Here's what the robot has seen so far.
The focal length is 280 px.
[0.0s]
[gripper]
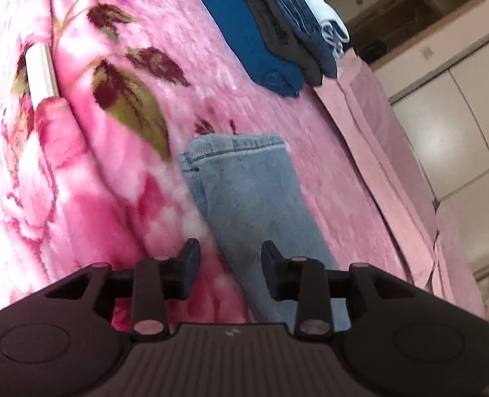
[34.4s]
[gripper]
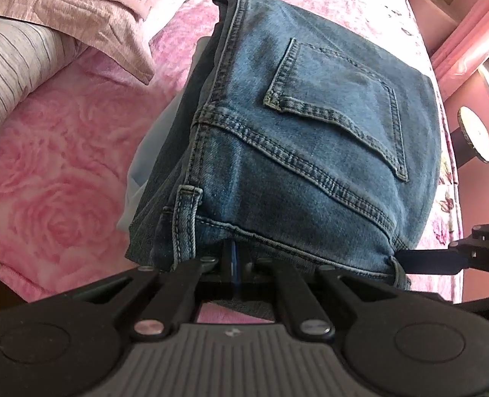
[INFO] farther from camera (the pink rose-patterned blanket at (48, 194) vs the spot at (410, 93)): pink rose-patterned blanket at (48, 194)
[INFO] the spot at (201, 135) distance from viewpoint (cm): 14.5
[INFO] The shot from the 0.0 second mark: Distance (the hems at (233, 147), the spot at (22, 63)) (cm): 17.8
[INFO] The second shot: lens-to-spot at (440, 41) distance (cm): 127.1
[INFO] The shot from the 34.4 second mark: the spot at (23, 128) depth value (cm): 33.5
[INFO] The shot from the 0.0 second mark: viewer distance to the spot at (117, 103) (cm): 15.4
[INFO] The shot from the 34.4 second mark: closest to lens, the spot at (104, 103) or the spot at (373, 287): spot at (373, 287)
